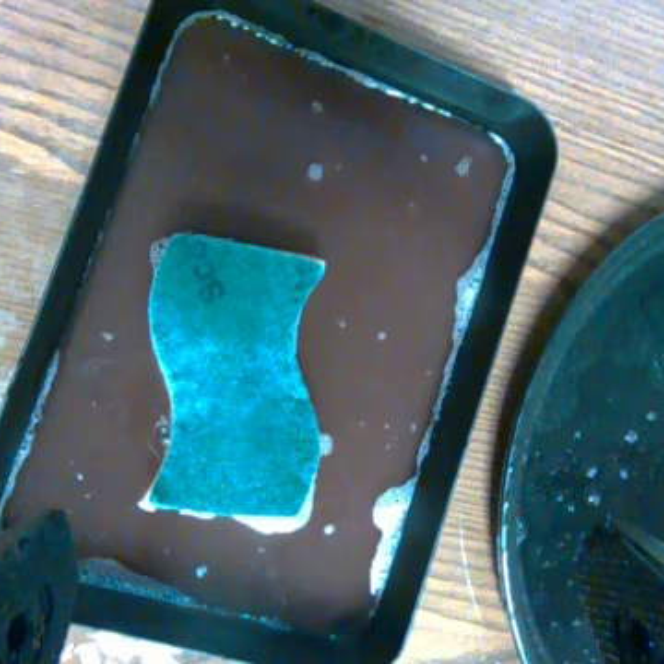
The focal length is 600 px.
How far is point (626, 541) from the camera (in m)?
0.084
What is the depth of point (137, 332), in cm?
26.7
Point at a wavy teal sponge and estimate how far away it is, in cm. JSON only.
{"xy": [235, 377], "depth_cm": 25.3}
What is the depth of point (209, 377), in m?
0.252
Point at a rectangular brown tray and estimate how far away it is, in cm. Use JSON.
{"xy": [343, 222], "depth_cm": 28.7}
